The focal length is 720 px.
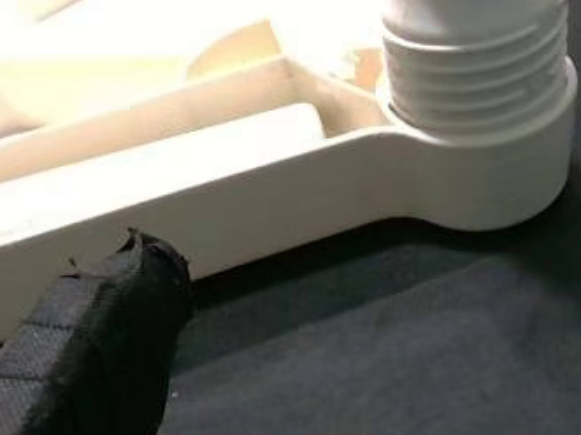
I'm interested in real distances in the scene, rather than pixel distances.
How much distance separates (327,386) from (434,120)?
71 millimetres

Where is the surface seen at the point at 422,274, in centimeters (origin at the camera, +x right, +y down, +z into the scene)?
(3.5, 1.5, 18.5)

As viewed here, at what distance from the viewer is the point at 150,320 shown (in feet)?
0.291

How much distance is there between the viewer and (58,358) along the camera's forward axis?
72 mm

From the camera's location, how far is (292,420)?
0.164 m

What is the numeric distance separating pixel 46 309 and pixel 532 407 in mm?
109

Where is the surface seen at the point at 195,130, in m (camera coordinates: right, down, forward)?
(-0.029, -0.027, 0.226)

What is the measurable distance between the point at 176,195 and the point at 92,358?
114mm

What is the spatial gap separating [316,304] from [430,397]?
4.2 centimetres

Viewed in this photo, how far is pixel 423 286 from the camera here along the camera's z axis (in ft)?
0.596

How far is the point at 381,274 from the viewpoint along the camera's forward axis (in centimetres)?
18.9

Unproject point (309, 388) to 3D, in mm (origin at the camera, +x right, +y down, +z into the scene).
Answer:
(5, 40, 169)

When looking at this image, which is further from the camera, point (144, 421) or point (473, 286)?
point (473, 286)

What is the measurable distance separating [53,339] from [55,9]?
0.972 feet

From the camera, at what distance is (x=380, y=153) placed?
187 millimetres

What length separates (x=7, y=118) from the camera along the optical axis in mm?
253

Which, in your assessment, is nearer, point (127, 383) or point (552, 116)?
point (127, 383)

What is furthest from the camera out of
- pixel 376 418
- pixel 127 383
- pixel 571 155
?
pixel 571 155

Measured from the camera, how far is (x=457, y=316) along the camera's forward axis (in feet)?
0.564

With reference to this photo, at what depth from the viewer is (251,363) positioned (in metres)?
0.179

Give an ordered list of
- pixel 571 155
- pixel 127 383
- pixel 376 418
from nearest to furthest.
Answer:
pixel 127 383
pixel 376 418
pixel 571 155

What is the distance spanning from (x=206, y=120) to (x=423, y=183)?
0.247 ft

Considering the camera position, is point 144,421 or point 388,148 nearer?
point 144,421
